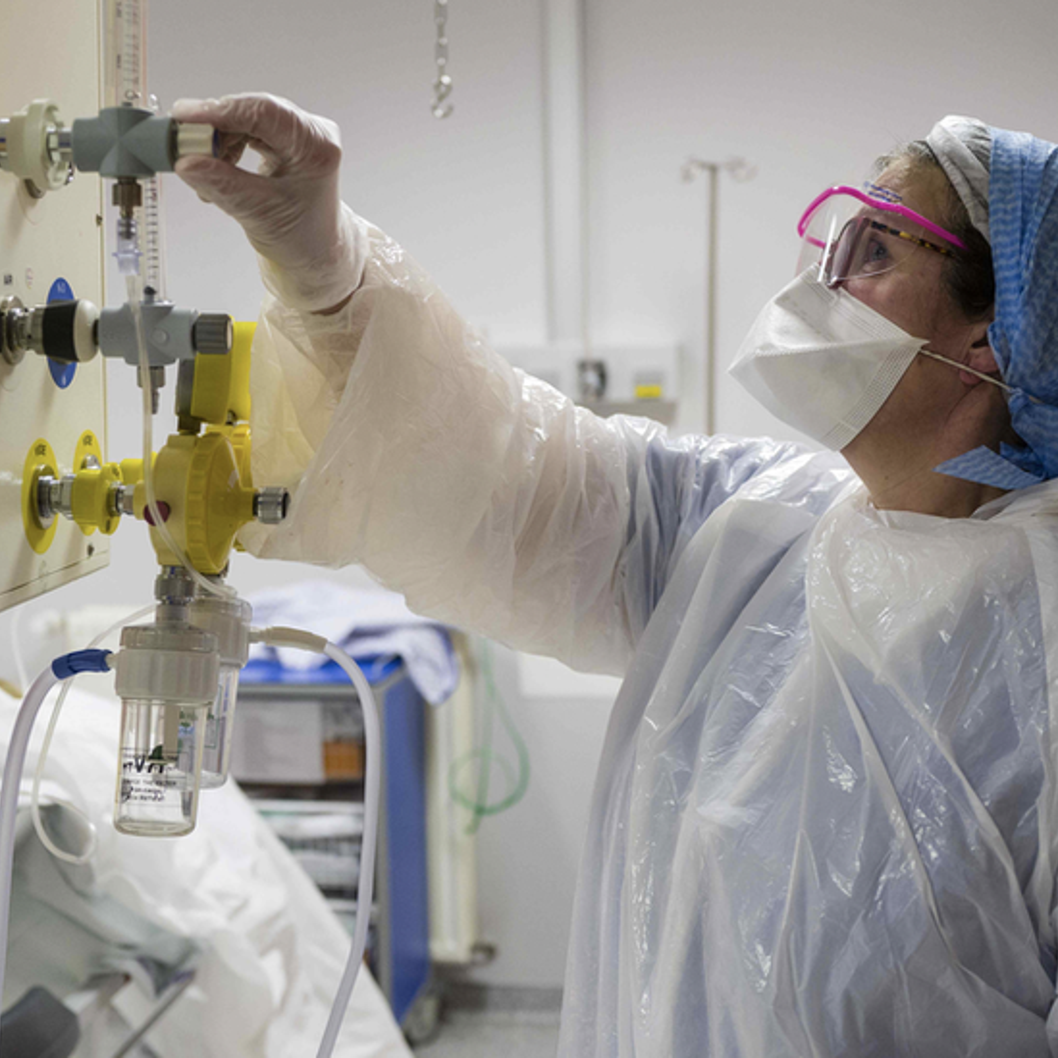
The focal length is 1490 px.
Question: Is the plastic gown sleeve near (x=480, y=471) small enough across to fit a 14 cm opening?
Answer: No.

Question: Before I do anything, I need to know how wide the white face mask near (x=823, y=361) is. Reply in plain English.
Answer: Around 13.4 cm, I'd say.

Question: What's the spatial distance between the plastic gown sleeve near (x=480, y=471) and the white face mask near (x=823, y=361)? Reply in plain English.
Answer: Estimated: 29.7 cm.

